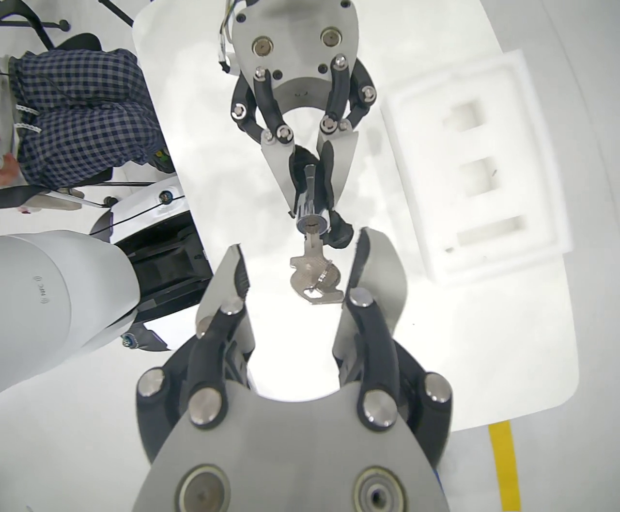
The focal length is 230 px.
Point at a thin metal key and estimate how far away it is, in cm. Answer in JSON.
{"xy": [315, 278], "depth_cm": 11.1}
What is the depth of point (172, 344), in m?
0.851
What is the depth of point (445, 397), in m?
0.062
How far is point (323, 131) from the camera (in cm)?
13.5
